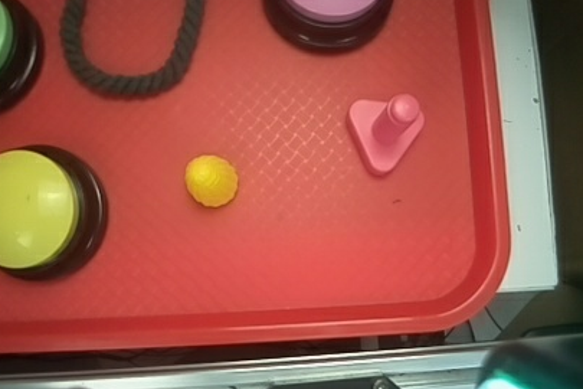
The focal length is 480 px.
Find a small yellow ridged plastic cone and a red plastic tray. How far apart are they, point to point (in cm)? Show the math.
Small yellow ridged plastic cone: at (210, 180), depth ≈ 28.1 cm
Red plastic tray: at (153, 316), depth ≈ 29.8 cm
Offset in the image plane ≈ 9.2 cm
Depth offset = 29.8 - 28.1 = 1.7 cm
Straight-line distance = √(offset in the image plane² + depth offset²) = √(9.2² + 1.7²) = 9.4 cm
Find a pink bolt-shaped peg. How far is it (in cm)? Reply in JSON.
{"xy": [386, 131], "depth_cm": 28.2}
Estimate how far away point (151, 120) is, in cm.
30.2
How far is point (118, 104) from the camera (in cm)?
30.2
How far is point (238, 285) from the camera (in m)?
0.30
